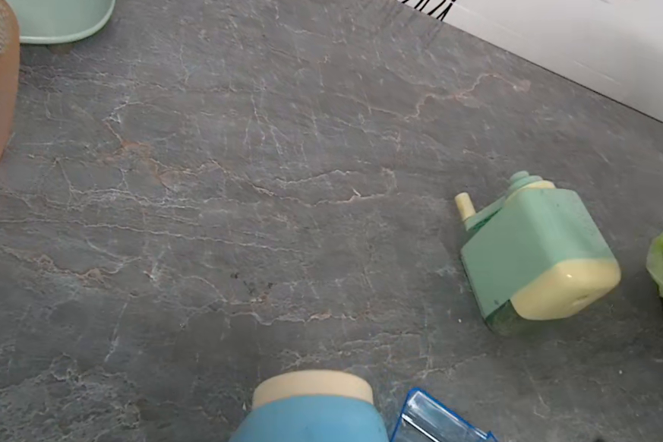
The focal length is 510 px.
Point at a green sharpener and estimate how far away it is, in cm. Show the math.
Location: (541, 266)
Edge pixels: (466, 272), (594, 225)
Size in pixels = sqrt((594 - 466)^2 + (272 - 225)^2) = 136 px
Physical size: about 8.5 cm
Depth = focal length * physical size / size in pixels = 510 * 8.5 / 136 = 31.9 cm
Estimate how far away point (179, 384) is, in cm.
24.5
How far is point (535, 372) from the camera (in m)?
0.340
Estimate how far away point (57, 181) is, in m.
0.277
